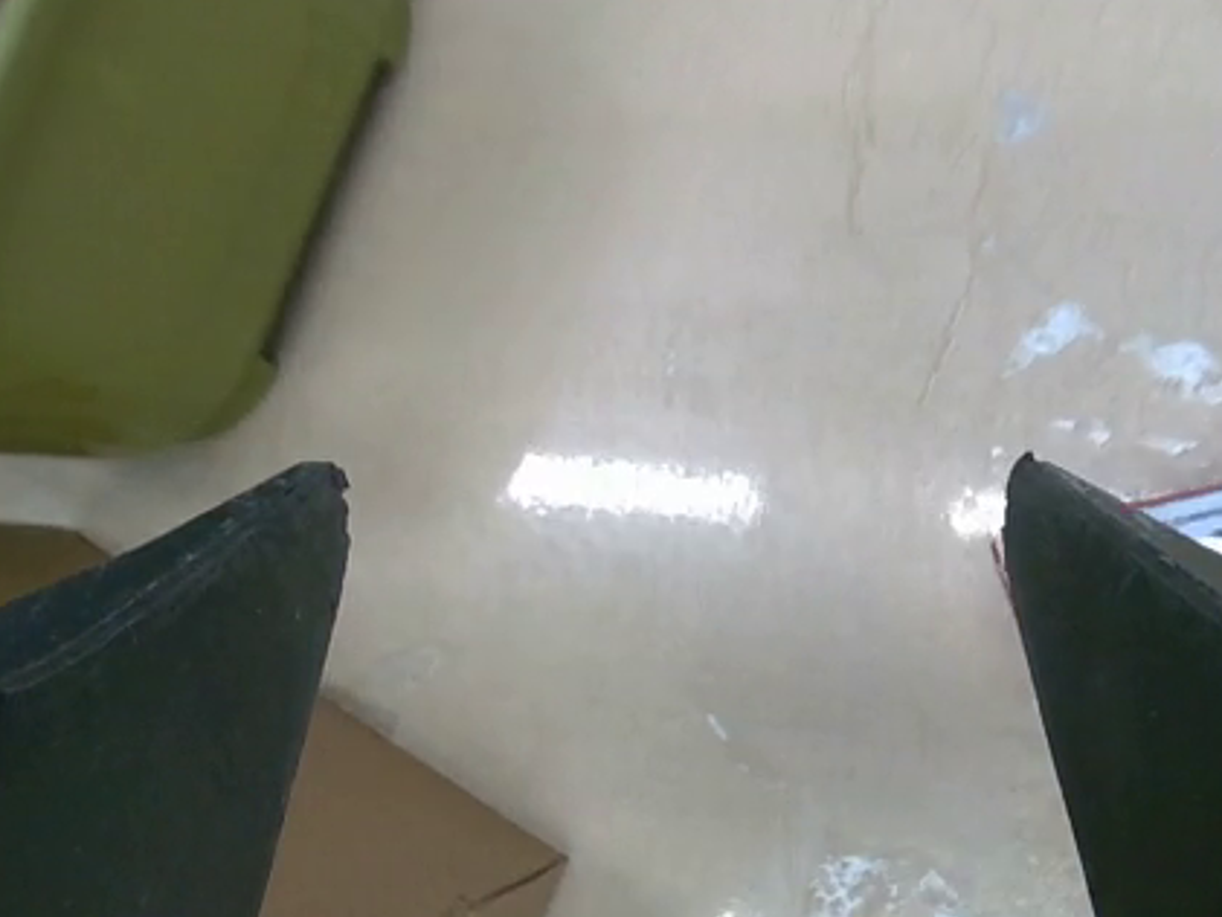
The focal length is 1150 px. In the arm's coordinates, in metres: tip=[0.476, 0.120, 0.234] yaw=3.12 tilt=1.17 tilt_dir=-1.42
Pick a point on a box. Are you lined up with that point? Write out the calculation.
Box: pixel (407, 901)
Where the gripper would land if lowered vertically: (938, 576)
Error right in the picture ≈ -0.131 m
Error up in the picture ≈ -0.087 m
Picture right, in the arm's axes = (cos(yaw), sin(yaw)) = (cos(3.12), sin(3.12)) = (-1.000, 0.022)
Picture up, in the arm's axes = (-sin(yaw), cos(yaw)) = (-0.022, -1.000)
Move = error right * picture right + error up * picture up = -0.131 * (-1.000, 0.022) + (-0.087) * (-0.022, -1.000) = (0.133, 0.084) m
Target = tip + move = (0.476, 0.120) + (0.133, 0.084) = (0.609, 0.204) m
Length of the move = sqrt(0.133^2 + 0.084^2) = 0.157 m
Lined up (within 0.02 m)? 0.157 >= 0.02, so no
